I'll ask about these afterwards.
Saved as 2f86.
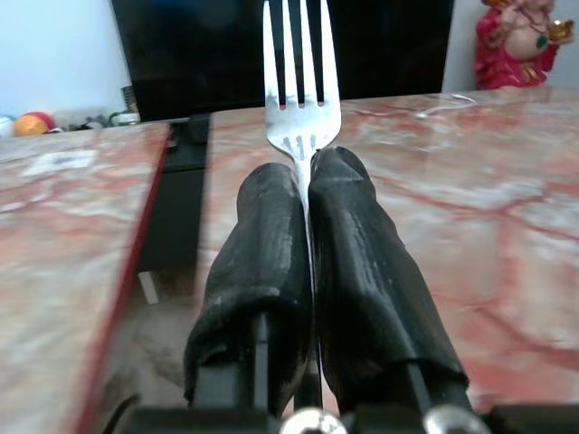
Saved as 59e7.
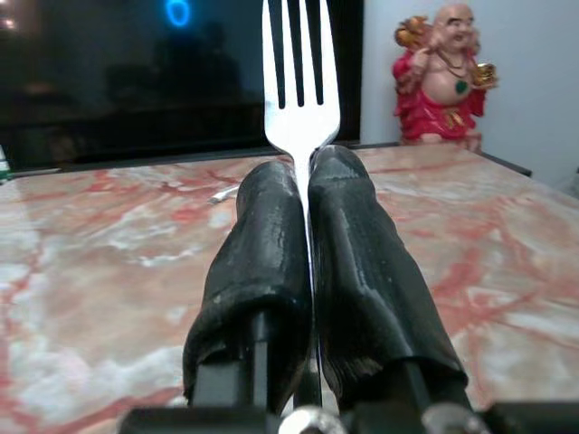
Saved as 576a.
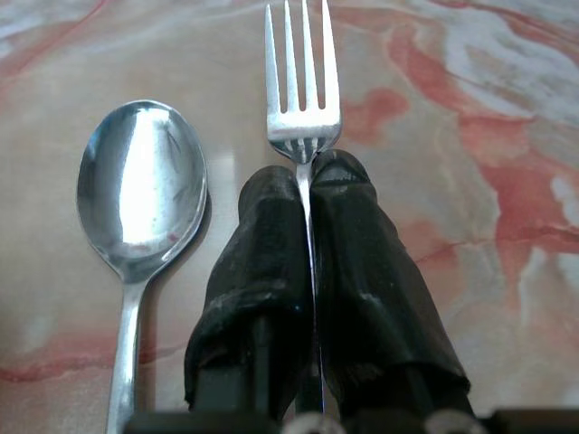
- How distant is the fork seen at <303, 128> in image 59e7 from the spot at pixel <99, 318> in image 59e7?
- roughly 30.0 cm
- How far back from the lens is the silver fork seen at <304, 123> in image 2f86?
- roughly 11.3 cm
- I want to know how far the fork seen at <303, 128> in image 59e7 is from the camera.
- roughly 10.4 cm
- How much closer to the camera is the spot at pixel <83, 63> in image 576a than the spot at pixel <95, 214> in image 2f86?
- 29.2 cm
